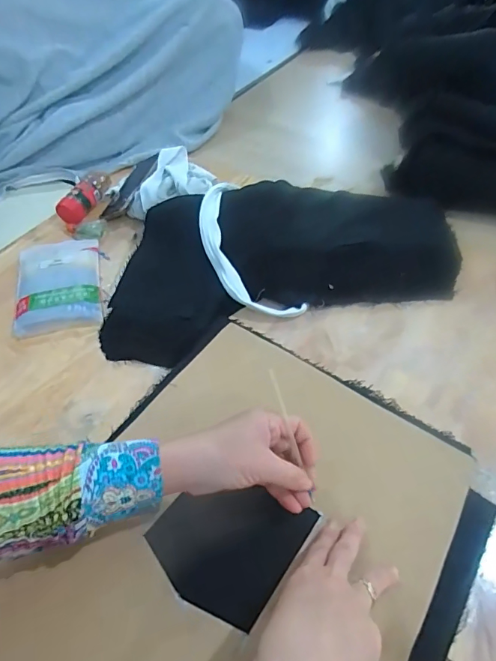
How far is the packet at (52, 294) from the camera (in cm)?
61.7
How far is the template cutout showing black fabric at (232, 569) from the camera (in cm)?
38.4
